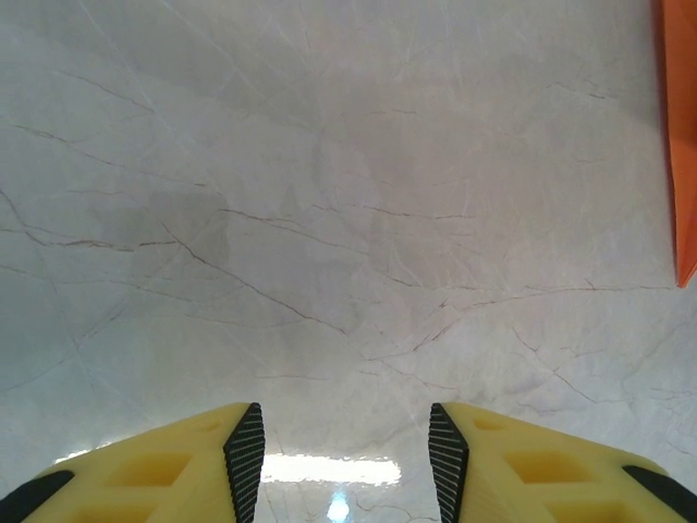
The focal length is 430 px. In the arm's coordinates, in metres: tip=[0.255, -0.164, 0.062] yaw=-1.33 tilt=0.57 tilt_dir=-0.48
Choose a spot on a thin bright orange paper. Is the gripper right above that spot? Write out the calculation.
Thin bright orange paper: at (683, 147)
Spot straight below the gripper: (287, 369)
Gap right in the picture ≈ 0.186 m
Gap up in the picture ≈ 0.083 m
Picture right, in the arm's axes = (cos(yaw), sin(yaw)) = (cos(-1.33), sin(-1.33)) = (0.238, -0.971)
Picture up, in the arm's axes = (-sin(yaw), cos(yaw)) = (0.971, 0.238)
Move = gap right * picture right + gap up * picture up = 0.186 * (0.238, -0.971) + 0.083 * (0.971, 0.238) = (0.125, -0.161) m
New position = tip + move = (0.255, -0.164) + (0.125, -0.161) = (0.380, -0.325) m
Length of the move = sqrt(0.125^2 + (-0.161)^2) = 0.204 m
Lined up (within 0.02 m)? 0.204 >= 0.02, so no
